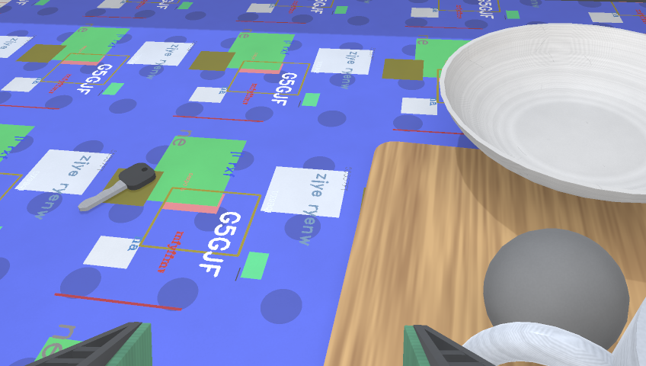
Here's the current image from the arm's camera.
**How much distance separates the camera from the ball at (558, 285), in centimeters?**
Depth: 19.9 cm.

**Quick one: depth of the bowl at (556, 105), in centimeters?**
That's 37.3 cm.

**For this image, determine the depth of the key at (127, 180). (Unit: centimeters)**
33.7 cm or so.

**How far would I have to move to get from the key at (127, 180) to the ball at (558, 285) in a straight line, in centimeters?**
Approximately 25.8 cm.

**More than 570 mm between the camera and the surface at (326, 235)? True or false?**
false

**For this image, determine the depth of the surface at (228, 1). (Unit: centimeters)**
Around 55.4 cm.

